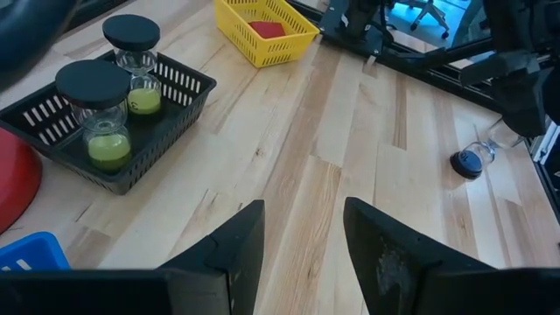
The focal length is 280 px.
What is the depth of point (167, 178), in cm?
28.2
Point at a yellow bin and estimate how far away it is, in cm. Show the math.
Pixel: (269, 52)
Edge pixels: (224, 33), (318, 33)
Apparent size = 318 - 224 = 94 px
True size ≈ 14.9 cm
Depth = focal length · true size / apparent size = 280 · 14.9 / 94 = 44.4 cm
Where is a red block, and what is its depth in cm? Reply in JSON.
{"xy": [269, 30], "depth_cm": 45.6}
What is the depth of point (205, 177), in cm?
29.4
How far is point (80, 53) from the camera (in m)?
0.36
